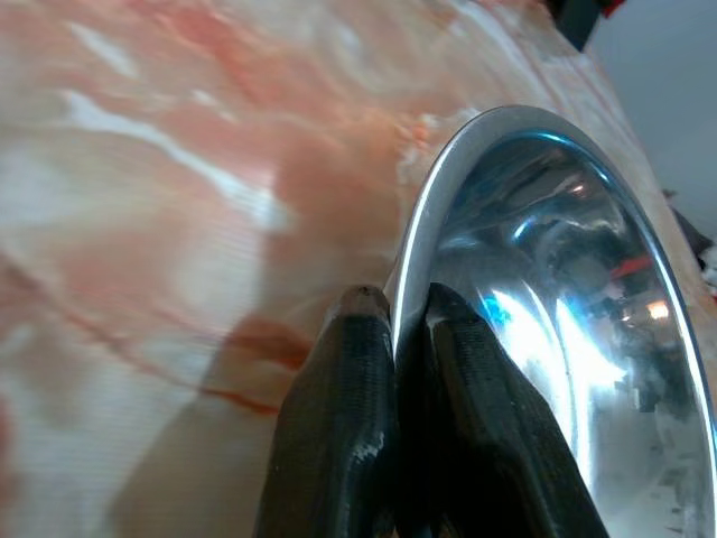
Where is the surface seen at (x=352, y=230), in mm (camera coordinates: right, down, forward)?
(-4, -15, 172)

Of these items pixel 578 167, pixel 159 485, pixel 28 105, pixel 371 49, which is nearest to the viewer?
pixel 159 485

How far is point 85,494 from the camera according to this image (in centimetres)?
9.1

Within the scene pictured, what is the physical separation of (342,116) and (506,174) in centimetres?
8.7

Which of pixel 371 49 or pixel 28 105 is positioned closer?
pixel 28 105

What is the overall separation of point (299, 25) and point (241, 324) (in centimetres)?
16.0

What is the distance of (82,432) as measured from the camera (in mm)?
95

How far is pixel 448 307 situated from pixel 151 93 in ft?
0.408

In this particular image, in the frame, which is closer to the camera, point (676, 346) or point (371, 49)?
point (676, 346)

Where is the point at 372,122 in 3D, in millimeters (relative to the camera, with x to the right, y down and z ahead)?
(5, -69, 215)

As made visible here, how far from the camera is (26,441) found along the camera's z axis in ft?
0.293

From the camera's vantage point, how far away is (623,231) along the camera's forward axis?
0.597 ft

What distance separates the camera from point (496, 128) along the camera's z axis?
12.0 centimetres

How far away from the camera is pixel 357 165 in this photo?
7.59 inches

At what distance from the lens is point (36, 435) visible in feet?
0.298

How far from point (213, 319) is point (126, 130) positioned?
6.4 centimetres

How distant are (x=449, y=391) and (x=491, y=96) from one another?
30.2cm

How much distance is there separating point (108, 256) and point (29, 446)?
0.151ft

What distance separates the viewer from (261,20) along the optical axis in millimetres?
200

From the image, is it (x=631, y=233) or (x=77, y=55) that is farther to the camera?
(x=631, y=233)

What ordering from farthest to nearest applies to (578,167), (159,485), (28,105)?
(578,167) > (28,105) > (159,485)

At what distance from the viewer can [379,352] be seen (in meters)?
0.068

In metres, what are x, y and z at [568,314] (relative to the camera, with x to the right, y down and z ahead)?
(0.086, 0.019, 0.191)
